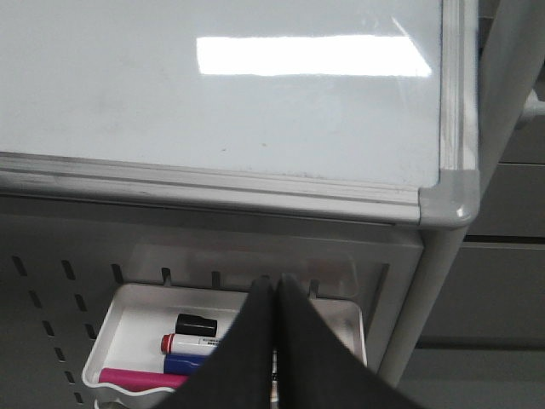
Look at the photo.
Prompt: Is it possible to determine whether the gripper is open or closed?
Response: The dark shape at the bottom edge appears to be the gripper, but its state cannot be clearly determined.

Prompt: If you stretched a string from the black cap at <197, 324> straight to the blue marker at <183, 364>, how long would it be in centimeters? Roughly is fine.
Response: 3

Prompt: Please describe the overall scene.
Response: A glossy white board with a silver frame reflects a bright light in the upper part of the view. Beneath it, a white tray containing markers rests in front of a grey surface with rows of slots. A dark, blurred object rises from the bottom edge and partly blocks the tray.

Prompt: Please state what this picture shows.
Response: The picture shows a framed whiteboard above a white tray holding several markers, with a dark shape in the foreground.

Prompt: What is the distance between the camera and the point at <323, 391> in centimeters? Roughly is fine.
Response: 6

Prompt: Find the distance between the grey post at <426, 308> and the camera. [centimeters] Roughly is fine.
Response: 32

